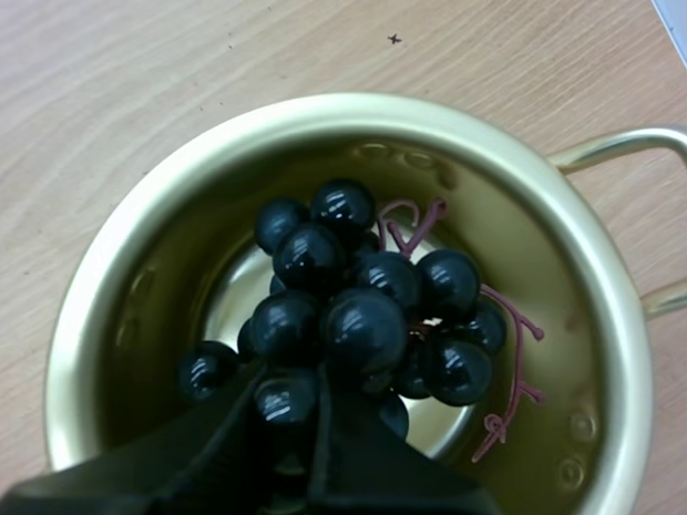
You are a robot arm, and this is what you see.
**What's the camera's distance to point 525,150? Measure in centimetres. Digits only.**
11.7

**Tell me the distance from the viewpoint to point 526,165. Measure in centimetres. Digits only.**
11.7

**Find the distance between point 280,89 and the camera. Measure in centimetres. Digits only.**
18.5

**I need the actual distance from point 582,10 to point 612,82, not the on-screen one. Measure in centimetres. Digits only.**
3.6

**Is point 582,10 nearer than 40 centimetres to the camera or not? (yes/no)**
Yes

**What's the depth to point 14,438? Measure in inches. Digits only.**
6.9

